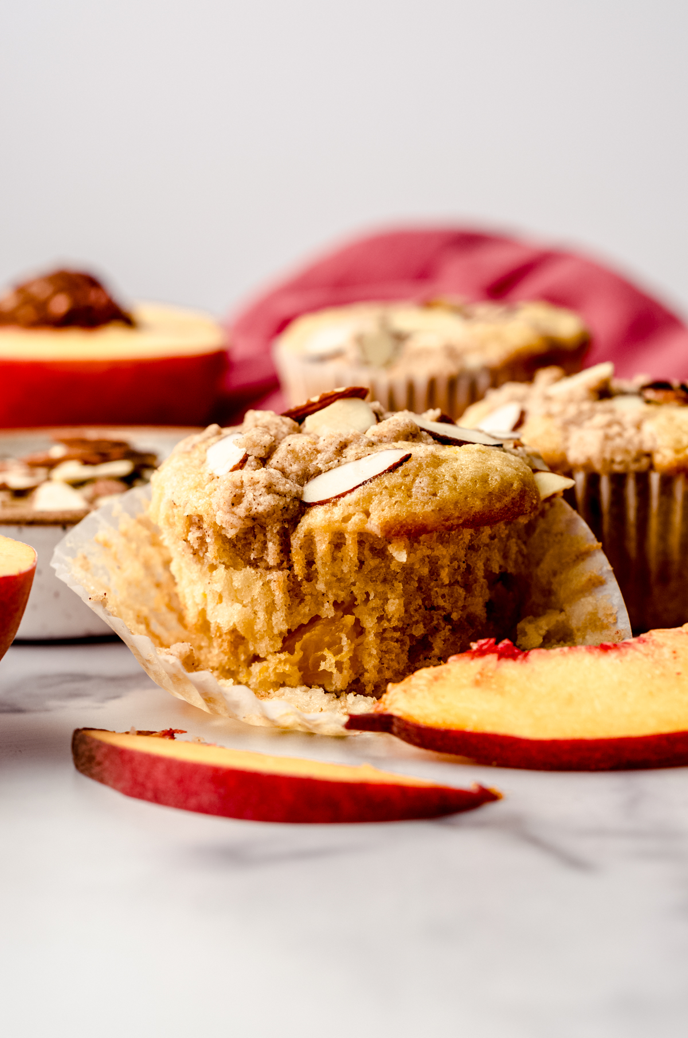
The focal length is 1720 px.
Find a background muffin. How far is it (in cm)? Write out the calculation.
Pixel: (427, 350)
Opposite edges: (274, 359), (586, 341)
Size in pixels = sqrt((586 - 274)**2 + (359 - 341)**2) = 313 px
Real size ~ 8.4 cm
Distance from the camera = focal length * real size / size in pixels = 1720 * 8.4 / 313 = 46.2 cm
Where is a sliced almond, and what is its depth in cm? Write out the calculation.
Pixel: (351, 476)
Opposite edges: (301, 498), (410, 453)
Size in pixels = sqrt((410 - 301)**2 + (498 - 453)**2) = 118 px
Real size ~ 2.0 cm
Distance from the camera = focal length * real size / size in pixels = 1720 * 2.0 / 118 = 29.2 cm
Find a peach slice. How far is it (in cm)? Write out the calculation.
Pixel: (259, 781)
Opposite edges: (75, 759), (496, 799)
Size in pixels = sqrt((496 - 75)**2 + (799 - 759)**2) = 423 px
Real size ~ 6.4 cm
Distance from the camera = focal length * real size / size in pixels = 1720 * 6.4 / 423 = 26.0 cm
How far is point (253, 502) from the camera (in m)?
0.286
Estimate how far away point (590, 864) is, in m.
0.251
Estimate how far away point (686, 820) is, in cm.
26.1
